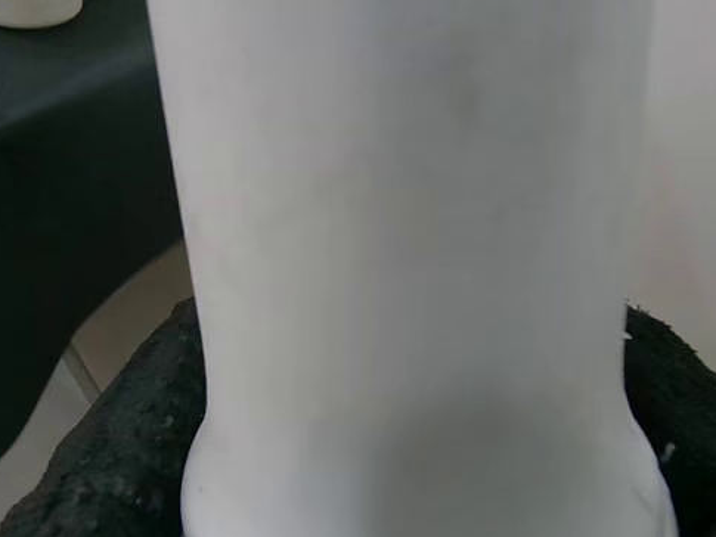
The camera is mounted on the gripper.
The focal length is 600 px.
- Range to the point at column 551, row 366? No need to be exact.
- 0.06 meters.
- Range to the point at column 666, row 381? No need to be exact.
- 0.07 meters.
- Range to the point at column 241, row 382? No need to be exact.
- 0.06 meters.
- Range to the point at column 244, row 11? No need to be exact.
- 0.06 meters.
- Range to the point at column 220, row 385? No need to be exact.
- 0.06 meters.
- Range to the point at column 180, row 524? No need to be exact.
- 0.06 meters.
